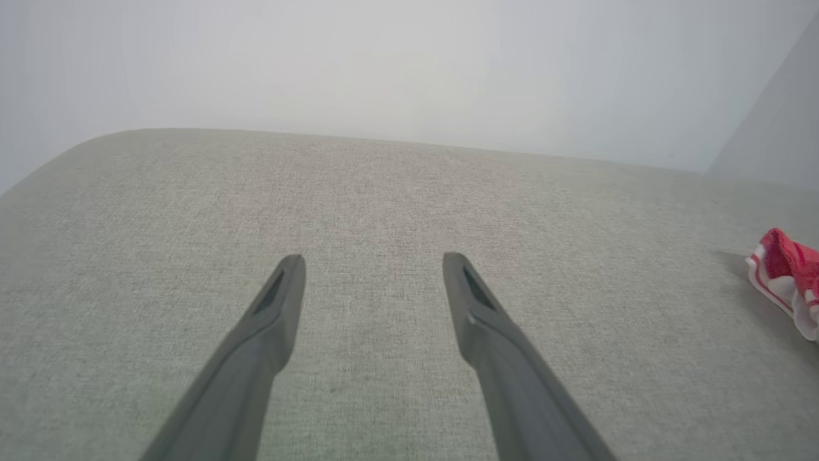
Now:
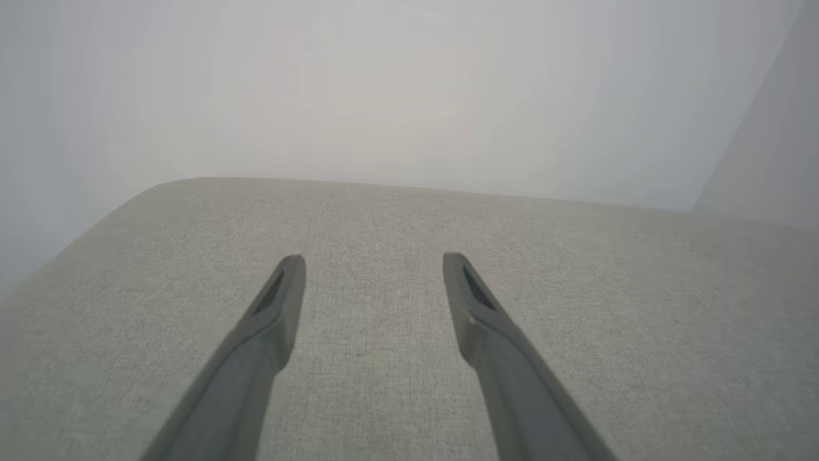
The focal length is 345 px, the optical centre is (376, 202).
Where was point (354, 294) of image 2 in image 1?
[329, 293]
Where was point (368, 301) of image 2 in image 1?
[347, 304]
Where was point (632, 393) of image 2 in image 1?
[702, 432]
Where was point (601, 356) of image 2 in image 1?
[660, 377]
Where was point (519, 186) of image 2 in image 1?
[523, 141]
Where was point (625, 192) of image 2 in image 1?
[638, 149]
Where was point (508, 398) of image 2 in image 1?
on the gripper
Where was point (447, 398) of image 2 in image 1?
[460, 457]
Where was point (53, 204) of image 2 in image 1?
out of view
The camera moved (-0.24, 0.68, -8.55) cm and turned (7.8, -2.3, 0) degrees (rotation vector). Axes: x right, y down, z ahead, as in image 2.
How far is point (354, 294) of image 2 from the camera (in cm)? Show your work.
In image 1: (329, 293)
Lens distortion: small
With the camera's turn undone = (329, 293) rotated by (-7.8, 2.3, 0) degrees = (341, 345)
Parallax in y = 345 - 294 = 51 px
Pixels from centre = 345 - 202 = 143 px
Depth = (focal length * move down - pixels from centre * move ahead) / parallax = (345 * 0.68 - 143 * (-8.55)) / 51 = (234.6 - (-1222.65)) / 51 = 1457.25 / 51 = 28.6 cm
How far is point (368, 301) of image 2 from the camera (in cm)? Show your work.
In image 1: (347, 304)
Lens distortion: small
With the camera's turn undone = (347, 304) rotated by (-7.8, 2.3, 0) degrees = (360, 357)
Parallax in y = 357 - 301 = 56 px
Pixels from centre = 357 - 202 = 155 px
Depth = (focal length * move down - pixels from centre * move ahead) / parallax = (345 * 0.68 - 155 * (-8.55)) / 56 = (234.6 - (-1325.25)) / 56 = 1559.85 / 56 = 27.9 cm
